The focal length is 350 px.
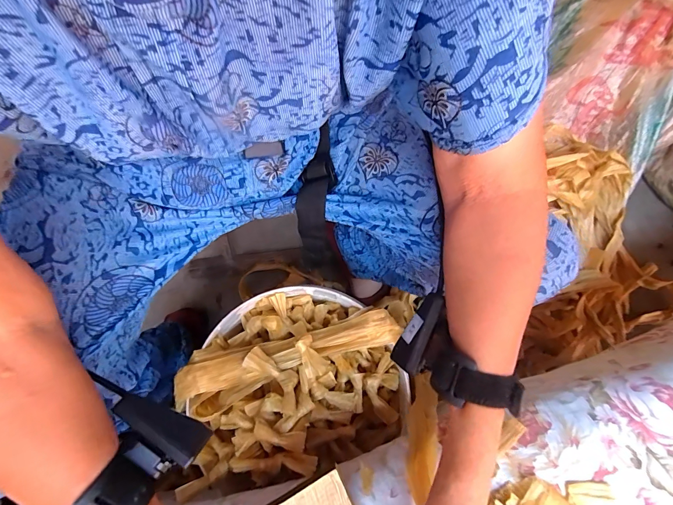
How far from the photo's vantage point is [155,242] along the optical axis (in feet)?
1.08

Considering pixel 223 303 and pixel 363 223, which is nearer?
pixel 363 223

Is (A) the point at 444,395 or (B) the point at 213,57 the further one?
(A) the point at 444,395

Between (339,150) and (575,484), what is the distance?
36.4 centimetres

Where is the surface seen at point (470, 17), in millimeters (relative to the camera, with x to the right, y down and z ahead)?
(64, -112, 166)

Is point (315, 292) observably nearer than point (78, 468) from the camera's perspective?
No

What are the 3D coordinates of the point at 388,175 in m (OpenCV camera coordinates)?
(0.051, -0.075, 0.338)

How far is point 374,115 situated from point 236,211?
0.549 ft

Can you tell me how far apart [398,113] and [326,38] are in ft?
0.56

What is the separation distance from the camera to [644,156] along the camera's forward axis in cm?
67.8

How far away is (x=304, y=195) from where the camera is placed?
355 mm

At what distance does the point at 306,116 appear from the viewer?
263mm

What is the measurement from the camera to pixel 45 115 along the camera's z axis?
7.50 inches

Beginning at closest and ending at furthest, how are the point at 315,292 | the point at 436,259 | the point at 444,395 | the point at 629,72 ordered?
the point at 444,395, the point at 436,259, the point at 315,292, the point at 629,72

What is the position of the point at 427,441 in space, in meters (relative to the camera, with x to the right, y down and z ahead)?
(0.084, 0.175, 0.323)

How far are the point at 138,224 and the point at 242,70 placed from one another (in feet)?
0.64

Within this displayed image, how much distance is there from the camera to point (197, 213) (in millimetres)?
333

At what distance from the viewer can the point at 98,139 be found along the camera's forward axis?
0.741ft

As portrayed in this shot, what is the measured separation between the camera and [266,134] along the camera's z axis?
0.29 meters

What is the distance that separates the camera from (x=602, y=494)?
29.3cm

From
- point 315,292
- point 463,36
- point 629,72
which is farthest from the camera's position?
point 629,72

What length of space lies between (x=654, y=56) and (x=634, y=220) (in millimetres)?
334

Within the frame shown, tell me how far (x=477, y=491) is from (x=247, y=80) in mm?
299
